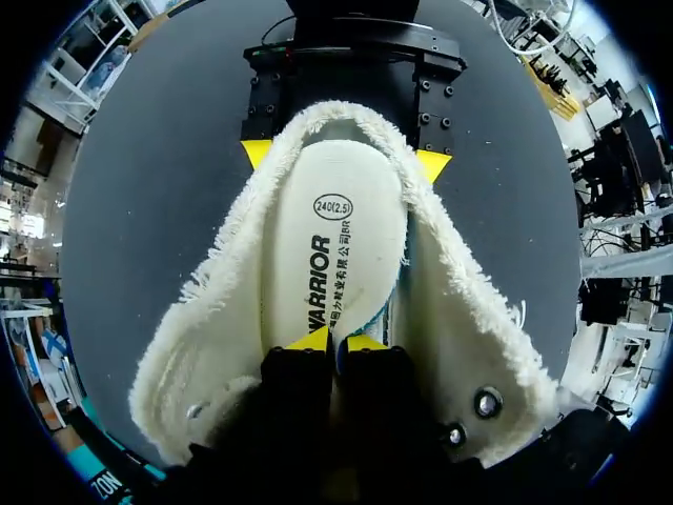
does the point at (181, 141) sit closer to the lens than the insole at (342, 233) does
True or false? False.
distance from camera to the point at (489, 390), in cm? 3.9 cm.
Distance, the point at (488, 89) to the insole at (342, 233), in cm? 21.9 cm.
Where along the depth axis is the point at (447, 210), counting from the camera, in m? 0.132 m.
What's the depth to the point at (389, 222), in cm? 9.1 cm.
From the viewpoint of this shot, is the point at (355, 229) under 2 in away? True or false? False.
